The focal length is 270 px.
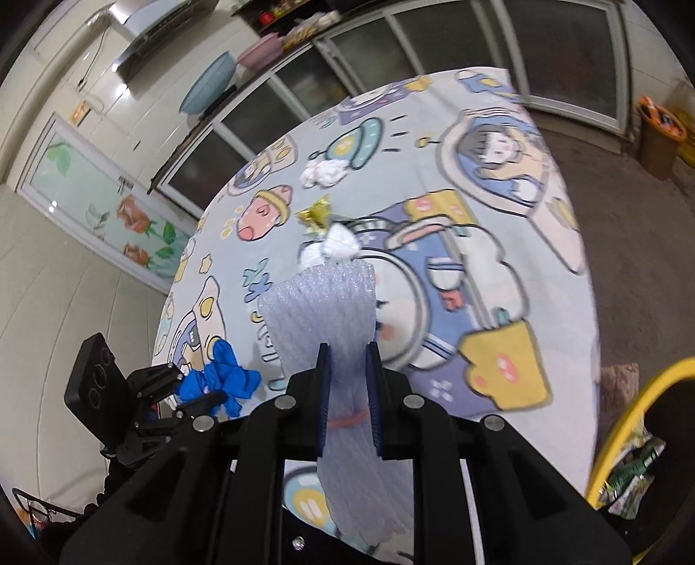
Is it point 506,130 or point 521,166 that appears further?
point 506,130

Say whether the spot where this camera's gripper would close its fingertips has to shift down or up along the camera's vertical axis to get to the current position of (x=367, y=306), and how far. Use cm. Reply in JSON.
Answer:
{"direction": "up", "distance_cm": 2.5}

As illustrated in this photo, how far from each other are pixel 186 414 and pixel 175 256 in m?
2.29

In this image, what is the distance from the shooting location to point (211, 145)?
51.07 inches

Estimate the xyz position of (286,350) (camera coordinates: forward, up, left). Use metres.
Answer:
(0.125, -0.033, 0.030)

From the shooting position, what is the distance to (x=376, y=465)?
0.10m

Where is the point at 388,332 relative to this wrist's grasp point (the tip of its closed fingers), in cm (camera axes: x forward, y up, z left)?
(13.4, -1.4, -4.0)

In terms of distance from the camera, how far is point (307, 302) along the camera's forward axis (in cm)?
12.5

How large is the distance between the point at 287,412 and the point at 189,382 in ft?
0.65

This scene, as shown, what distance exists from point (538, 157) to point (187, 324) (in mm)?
682

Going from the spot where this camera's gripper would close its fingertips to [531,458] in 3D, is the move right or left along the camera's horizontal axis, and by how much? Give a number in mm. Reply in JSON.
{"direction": "right", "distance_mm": 47}

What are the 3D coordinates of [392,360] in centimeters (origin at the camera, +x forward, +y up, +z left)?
(24.5, -7.5, -4.3)

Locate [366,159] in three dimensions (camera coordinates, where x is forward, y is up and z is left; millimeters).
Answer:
(420, 209, -32)

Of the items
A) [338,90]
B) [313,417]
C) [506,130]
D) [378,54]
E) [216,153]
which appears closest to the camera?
[313,417]

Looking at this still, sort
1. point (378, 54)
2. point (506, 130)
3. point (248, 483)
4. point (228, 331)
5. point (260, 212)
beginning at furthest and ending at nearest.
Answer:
1. point (378, 54)
2. point (260, 212)
3. point (228, 331)
4. point (506, 130)
5. point (248, 483)

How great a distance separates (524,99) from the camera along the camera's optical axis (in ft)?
2.57

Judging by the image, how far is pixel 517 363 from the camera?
181 mm

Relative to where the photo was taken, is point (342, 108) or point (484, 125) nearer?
point (484, 125)

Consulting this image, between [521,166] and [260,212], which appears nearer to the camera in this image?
[521,166]

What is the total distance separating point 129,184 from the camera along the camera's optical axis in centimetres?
147.1

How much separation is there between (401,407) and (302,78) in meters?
1.96

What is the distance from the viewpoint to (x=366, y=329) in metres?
0.12

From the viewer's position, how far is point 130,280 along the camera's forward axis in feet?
5.63

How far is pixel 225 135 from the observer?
1.30m

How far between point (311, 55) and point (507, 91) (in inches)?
63.84

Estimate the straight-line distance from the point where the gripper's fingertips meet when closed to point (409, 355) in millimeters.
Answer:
128

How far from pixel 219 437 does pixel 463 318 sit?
0.22m
